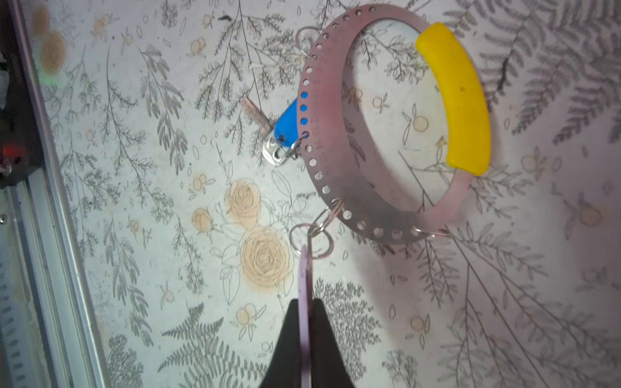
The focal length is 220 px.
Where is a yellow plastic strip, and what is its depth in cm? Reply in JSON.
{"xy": [438, 46], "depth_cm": 11.9}
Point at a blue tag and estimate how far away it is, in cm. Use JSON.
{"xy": [285, 127], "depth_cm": 13.8}
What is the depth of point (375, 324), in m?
0.13
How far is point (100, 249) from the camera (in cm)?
19.8
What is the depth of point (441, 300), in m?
0.12
